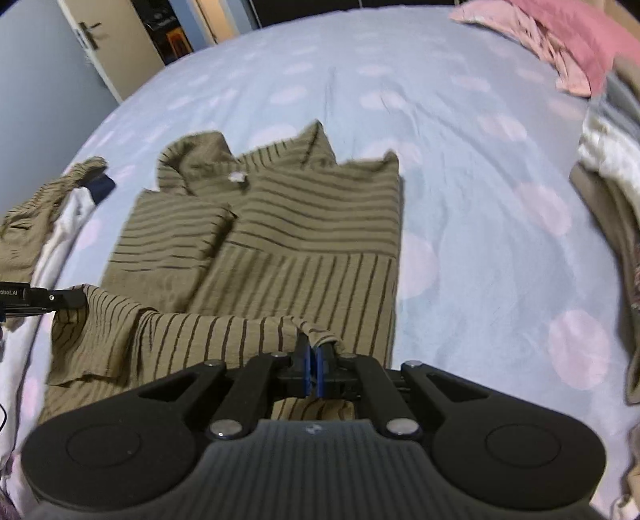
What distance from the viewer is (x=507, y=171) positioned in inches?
11.46

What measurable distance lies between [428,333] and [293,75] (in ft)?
1.930

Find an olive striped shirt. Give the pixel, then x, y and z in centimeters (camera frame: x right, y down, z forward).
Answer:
(288, 240), at (-3.0, -1.9, 28.6)

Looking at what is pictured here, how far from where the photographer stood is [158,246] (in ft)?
0.975

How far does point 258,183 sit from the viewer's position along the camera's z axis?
0.311 meters

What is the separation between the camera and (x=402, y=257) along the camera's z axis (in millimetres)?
262

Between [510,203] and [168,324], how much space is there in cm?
34.2

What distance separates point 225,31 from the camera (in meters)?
2.604

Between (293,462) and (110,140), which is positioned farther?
(110,140)

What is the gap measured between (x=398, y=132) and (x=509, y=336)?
29.0 cm

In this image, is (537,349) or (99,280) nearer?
(537,349)

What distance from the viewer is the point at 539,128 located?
323 millimetres

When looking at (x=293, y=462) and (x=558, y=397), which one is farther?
(x=558, y=397)

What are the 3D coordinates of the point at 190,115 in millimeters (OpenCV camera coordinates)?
(-293, -331, 575)

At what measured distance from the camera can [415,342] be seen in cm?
21.9

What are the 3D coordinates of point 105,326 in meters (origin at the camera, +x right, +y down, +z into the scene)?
(-0.199, 0.060, 0.219)

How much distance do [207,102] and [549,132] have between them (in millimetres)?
684

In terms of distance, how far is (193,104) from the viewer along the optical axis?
0.614m
